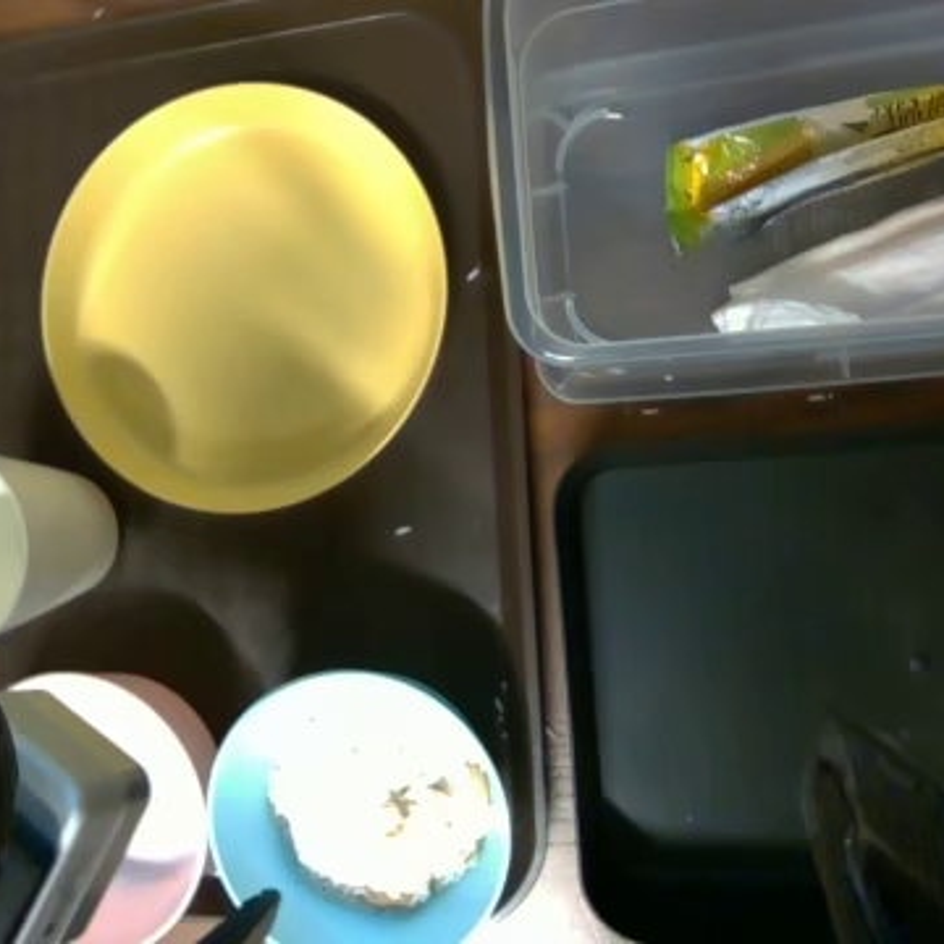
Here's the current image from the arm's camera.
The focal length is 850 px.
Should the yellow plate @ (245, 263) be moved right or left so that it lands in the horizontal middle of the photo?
Right.

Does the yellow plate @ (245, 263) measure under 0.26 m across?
Yes.

